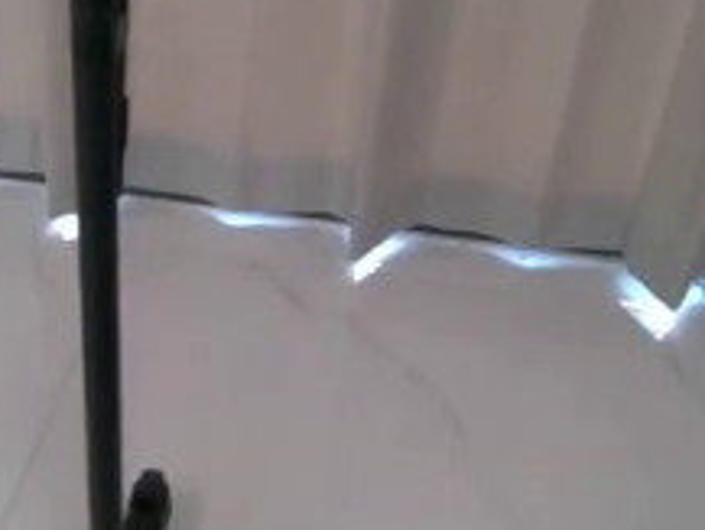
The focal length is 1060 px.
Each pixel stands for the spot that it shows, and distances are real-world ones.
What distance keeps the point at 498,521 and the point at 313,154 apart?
1.848 feet

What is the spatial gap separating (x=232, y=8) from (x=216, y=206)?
0.948ft

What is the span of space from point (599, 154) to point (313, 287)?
40.9 cm

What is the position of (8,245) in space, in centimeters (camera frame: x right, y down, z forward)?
(-44.9, -2.6, 134.3)

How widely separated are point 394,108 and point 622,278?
1.278ft

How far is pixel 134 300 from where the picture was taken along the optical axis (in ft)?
4.185

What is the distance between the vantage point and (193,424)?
3.688 feet

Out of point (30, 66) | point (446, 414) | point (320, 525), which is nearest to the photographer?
point (320, 525)

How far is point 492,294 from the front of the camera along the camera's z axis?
1389 millimetres

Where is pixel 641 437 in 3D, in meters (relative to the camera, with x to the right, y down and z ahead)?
(0.318, 0.191, 1.203)

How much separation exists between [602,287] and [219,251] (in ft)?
1.677

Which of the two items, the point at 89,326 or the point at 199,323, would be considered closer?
the point at 89,326

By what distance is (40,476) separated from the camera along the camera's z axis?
3.390ft

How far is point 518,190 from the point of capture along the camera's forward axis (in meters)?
1.426

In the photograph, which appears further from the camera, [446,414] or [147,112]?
[147,112]

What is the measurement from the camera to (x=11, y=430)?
1078 mm

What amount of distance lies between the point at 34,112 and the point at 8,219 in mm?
149

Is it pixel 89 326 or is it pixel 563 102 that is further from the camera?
pixel 563 102

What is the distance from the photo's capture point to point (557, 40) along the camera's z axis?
4.291 ft

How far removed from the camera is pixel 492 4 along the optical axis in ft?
4.249

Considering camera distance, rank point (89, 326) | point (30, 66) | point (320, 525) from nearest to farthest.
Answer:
point (89, 326), point (320, 525), point (30, 66)

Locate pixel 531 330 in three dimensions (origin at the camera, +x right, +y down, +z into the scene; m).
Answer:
(0.220, 0.080, 1.334)

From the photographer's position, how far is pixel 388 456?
112.2 cm
